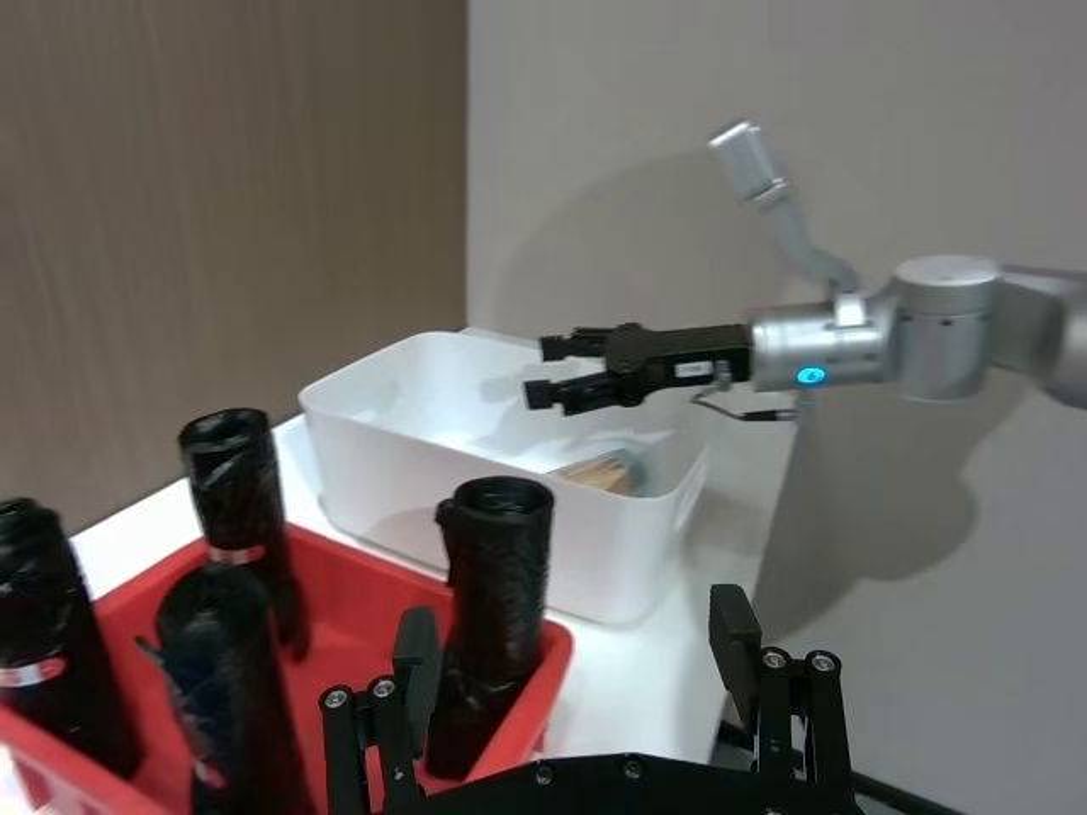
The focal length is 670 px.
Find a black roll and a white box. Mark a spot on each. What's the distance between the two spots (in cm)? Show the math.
Black roll: at (228, 449), depth ~ 33.9 cm
White box: at (428, 415), depth ~ 66.0 cm
Offset in the image plane ~ 4.7 cm
Depth offset = 66.0 - 33.9 = 32.1 cm
Distance = sqrt(offset in the image plane**2 + depth offset**2) = sqrt(4.7**2 + 32.1**2) = 32.4 cm
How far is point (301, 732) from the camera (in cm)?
36.7
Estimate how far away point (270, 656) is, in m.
0.247
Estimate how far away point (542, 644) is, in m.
0.336
